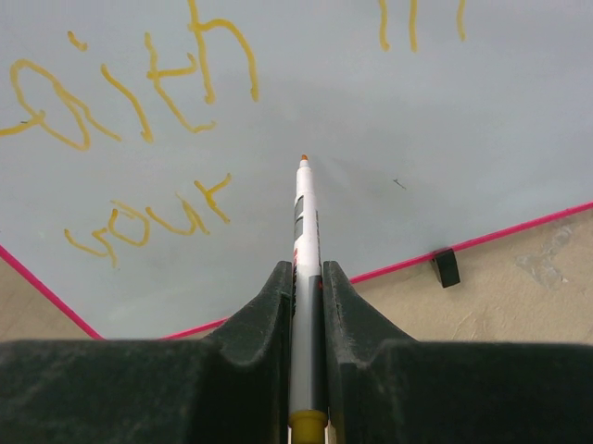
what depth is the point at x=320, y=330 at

Roughly 4.2 inches

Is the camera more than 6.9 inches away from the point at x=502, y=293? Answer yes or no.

Yes

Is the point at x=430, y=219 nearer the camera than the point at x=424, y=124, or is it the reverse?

The point at x=424, y=124

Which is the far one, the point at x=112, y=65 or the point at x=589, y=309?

The point at x=589, y=309

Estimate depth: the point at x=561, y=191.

Roughly 10.0 inches

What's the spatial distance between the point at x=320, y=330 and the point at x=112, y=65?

Roughly 6.3 inches

